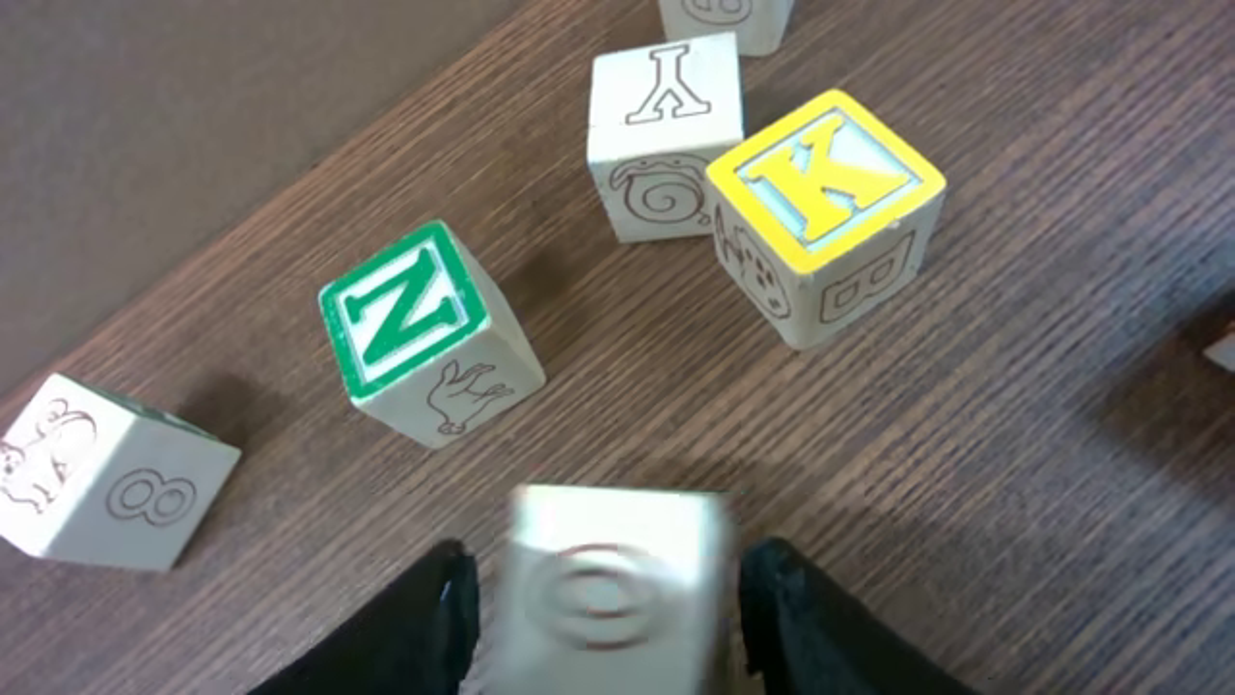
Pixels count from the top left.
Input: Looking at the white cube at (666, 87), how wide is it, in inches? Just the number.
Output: 1.2
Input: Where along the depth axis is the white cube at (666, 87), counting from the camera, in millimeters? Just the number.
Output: 126
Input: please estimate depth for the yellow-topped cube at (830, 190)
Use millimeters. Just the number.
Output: 107
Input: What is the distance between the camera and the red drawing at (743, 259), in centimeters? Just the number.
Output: 12.3
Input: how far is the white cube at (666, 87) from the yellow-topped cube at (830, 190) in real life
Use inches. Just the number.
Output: 1.6
